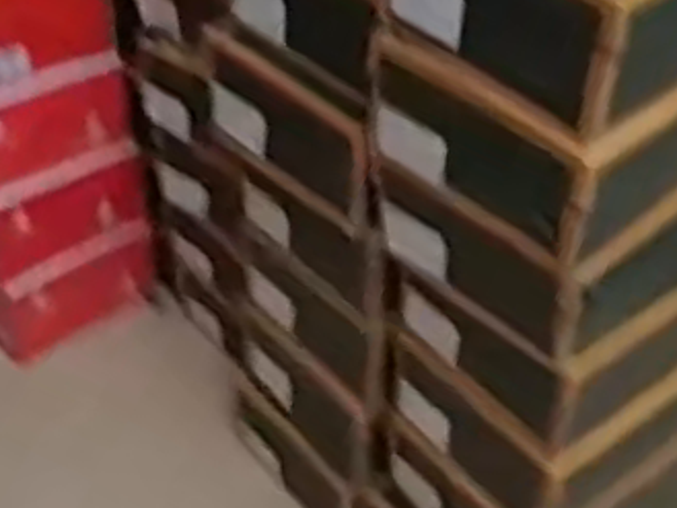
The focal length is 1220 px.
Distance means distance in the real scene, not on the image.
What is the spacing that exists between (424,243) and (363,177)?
0.071m

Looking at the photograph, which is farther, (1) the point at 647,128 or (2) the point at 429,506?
(2) the point at 429,506

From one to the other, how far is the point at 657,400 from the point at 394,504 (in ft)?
0.945

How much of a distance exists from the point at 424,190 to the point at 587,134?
18.1 cm

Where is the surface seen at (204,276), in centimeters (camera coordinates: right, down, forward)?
(-14.9, 2.3, 139.7)

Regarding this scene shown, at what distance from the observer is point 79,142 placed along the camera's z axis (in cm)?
133.7

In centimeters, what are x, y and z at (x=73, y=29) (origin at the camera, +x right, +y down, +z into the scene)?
(-27.5, -23.5, 127.7)

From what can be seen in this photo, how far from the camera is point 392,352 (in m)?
1.099

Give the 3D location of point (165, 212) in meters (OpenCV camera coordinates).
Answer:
(-0.199, -0.050, 1.438)

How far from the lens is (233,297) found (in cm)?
133.1

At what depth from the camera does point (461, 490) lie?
1069 millimetres

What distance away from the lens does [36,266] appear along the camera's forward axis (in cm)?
141.1

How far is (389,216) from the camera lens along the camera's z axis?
3.080 ft

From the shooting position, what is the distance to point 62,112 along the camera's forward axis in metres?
1.325

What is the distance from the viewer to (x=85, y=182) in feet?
4.530

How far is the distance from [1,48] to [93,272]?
34.1 centimetres

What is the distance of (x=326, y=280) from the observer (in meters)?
1.094

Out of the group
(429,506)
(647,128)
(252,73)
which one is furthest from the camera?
(429,506)

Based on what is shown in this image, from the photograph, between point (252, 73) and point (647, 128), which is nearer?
point (647, 128)

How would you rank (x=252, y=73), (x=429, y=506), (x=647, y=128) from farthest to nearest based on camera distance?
(x=429, y=506) > (x=252, y=73) > (x=647, y=128)

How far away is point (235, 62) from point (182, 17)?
16.3 centimetres

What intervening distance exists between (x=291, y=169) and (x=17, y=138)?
402 millimetres
